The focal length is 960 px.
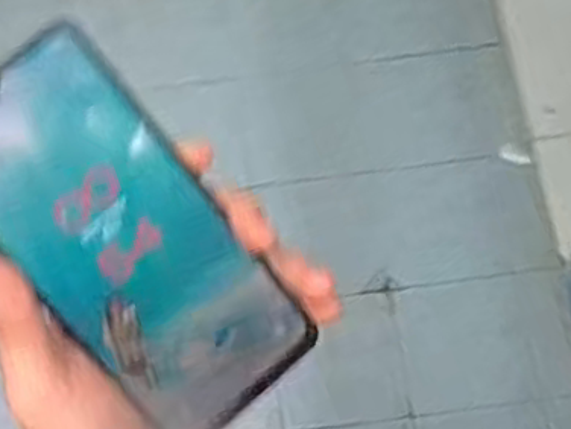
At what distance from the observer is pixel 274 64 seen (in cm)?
185.5

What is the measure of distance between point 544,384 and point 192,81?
2.783 feet

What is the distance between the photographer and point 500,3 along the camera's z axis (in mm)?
1701

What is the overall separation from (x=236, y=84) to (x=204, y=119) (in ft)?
0.301

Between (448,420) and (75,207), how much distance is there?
4.085 ft

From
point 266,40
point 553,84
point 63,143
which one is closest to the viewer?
point 63,143

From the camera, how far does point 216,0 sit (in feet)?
6.002

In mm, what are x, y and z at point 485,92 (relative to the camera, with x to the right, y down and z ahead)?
(349, -214, 1707)

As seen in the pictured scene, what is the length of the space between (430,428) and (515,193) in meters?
0.396

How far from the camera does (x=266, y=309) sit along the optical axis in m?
0.391

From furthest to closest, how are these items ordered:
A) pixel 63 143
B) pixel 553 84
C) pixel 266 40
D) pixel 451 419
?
pixel 266 40, pixel 553 84, pixel 451 419, pixel 63 143

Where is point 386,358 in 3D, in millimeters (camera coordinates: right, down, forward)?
(159, 227, 1541)

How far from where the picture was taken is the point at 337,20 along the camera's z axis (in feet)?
5.972

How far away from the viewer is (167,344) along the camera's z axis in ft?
1.246

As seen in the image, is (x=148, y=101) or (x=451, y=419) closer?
(x=451, y=419)

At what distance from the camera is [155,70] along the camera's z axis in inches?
72.33

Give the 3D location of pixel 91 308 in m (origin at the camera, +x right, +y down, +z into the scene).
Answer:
(-0.074, 0.036, 0.364)

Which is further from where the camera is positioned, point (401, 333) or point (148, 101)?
point (148, 101)

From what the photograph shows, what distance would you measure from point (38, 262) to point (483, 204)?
1322 millimetres

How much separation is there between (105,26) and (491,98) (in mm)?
715

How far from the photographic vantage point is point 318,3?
5.976ft

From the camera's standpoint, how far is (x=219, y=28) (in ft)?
6.043

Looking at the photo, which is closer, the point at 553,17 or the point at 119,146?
the point at 119,146
